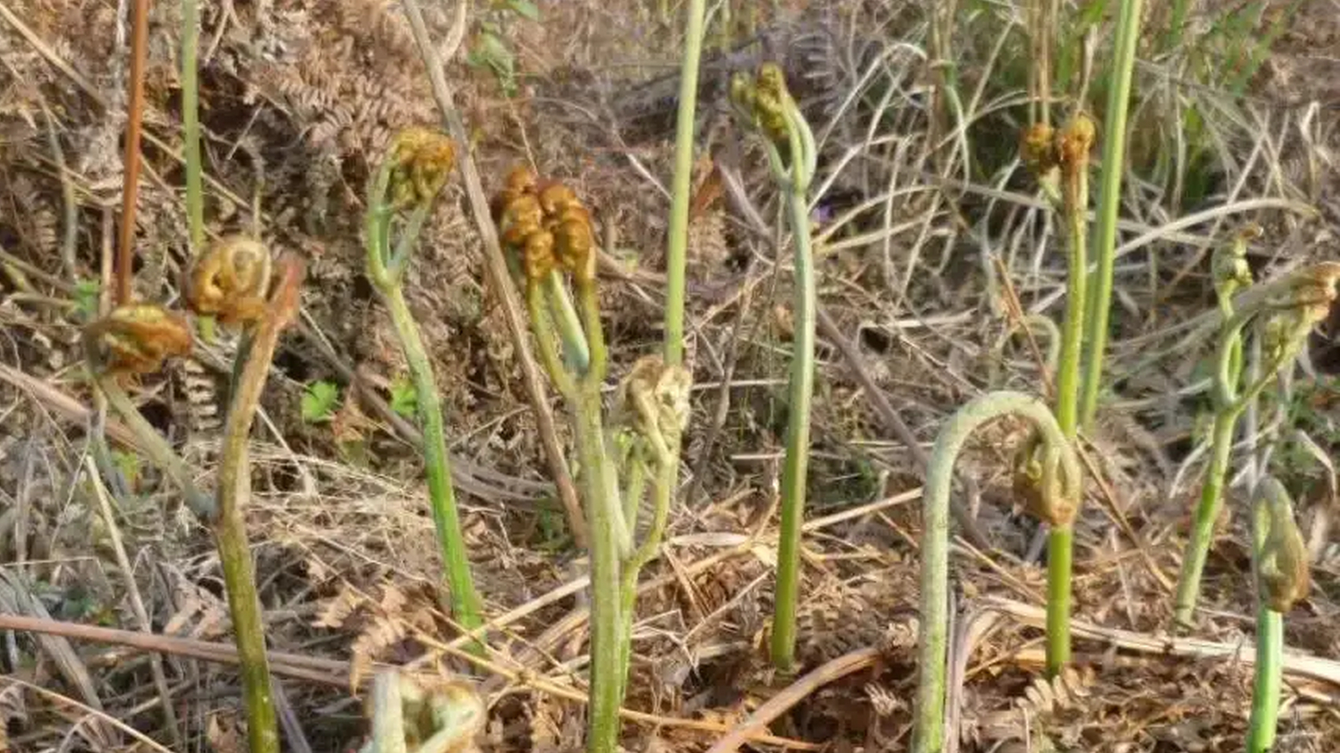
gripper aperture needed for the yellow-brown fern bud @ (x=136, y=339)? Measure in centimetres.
1.9 centimetres
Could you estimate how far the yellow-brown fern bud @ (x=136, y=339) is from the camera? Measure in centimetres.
54.6 centimetres
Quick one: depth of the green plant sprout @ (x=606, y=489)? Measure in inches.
23.2 inches
